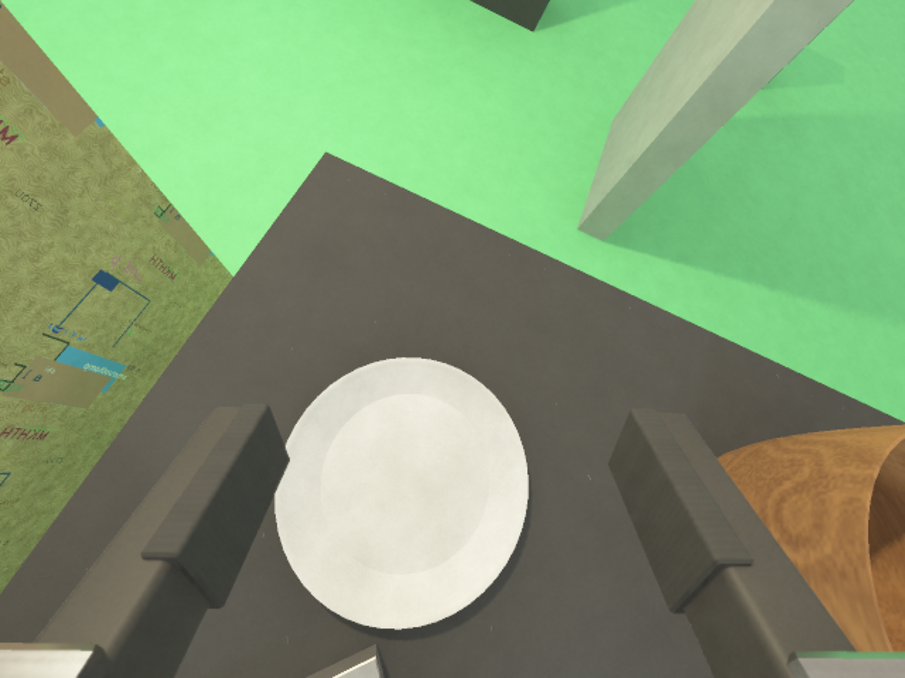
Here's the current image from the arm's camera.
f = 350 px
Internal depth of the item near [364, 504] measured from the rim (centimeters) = 1
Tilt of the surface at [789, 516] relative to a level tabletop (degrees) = 88
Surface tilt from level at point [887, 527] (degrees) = 80
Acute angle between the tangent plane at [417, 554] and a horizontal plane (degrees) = 0
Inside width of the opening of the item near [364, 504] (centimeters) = 17
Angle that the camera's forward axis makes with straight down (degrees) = 21
